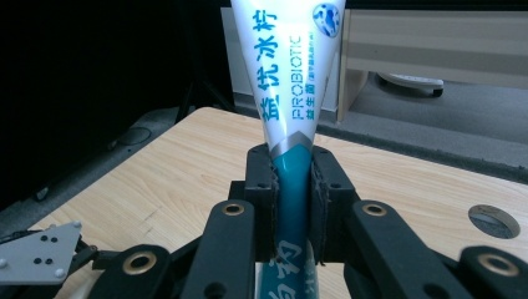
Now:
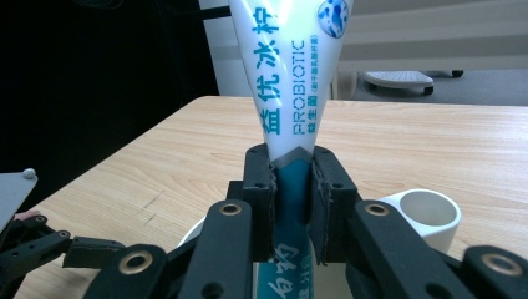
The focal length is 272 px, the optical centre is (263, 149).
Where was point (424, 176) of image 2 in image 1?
hidden
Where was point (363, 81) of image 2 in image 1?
[374, 75]
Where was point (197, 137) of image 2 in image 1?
[193, 155]
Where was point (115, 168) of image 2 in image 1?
[124, 177]
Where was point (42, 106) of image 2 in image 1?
[64, 81]
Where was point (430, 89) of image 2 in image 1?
[439, 91]
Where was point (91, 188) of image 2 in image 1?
[105, 194]
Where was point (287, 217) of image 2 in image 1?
moved
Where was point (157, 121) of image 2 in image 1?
[168, 98]
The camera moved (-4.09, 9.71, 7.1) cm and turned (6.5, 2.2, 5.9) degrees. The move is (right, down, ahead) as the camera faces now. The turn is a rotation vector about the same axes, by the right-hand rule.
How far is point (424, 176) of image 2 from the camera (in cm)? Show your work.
Same point in image 1: hidden, so can't triangulate
Depth by eye ~ 26.0 cm
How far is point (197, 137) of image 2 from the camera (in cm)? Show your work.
Same point in image 1: (193, 155)
Lens distortion: small
With the camera's turn undone = (193, 155) rotated by (-6.5, -2.2, -5.9) degrees = (184, 194)
Shift in y = 194 - 137 = 57 px
Pixels from centre = 194 - 149 = 45 px
Depth = (focal length * move down - pixels from centre * move ahead) / shift = (272 * 9.71 - 45 * 7.1) / 57 = (2641.12 - 319.5) / 57 = 2321.62 / 57 = 40.7 cm
